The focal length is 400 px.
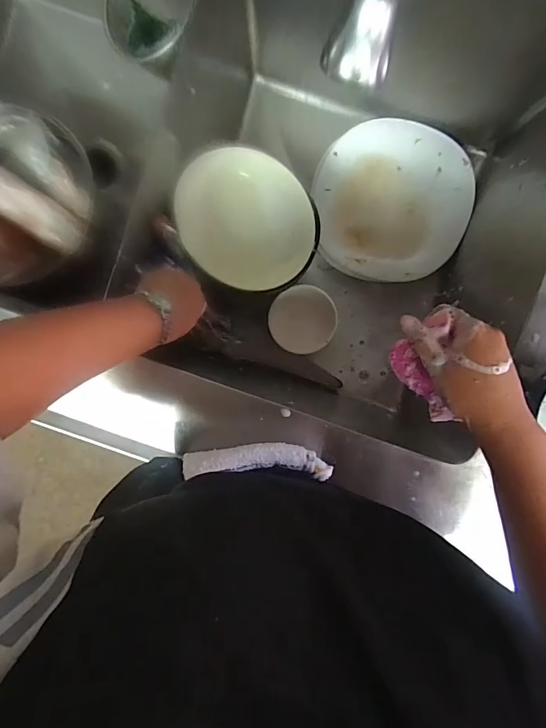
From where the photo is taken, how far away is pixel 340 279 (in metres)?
0.73

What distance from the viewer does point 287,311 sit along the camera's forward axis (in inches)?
26.73

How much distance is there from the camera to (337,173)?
0.70 m

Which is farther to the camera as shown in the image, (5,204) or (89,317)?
(5,204)

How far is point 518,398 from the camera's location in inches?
13.27

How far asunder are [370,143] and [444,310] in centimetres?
45.9

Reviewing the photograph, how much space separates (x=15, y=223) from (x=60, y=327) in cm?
44.2

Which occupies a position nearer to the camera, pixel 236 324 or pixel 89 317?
pixel 89 317

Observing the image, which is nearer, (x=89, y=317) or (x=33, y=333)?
(x=33, y=333)

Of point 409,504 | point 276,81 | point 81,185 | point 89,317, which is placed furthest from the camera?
point 276,81

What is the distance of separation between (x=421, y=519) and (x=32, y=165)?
2.442 feet

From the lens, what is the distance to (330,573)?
0.20m

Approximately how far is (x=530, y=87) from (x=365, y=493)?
0.61 m

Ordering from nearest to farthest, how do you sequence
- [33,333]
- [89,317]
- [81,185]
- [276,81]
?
[33,333] → [89,317] → [81,185] → [276,81]

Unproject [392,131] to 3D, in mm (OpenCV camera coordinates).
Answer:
(208, -404, 697)

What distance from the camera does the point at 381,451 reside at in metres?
0.46

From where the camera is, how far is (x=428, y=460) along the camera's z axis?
452 millimetres

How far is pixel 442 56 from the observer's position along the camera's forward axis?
2.055 ft

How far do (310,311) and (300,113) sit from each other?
1.175ft

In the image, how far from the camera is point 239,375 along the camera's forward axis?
0.61m

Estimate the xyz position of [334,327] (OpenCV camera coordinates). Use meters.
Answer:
(0.105, -0.062, 0.686)

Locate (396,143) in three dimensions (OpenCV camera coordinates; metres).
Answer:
(0.214, -0.382, 0.696)

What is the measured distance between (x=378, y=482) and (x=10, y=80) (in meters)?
0.89
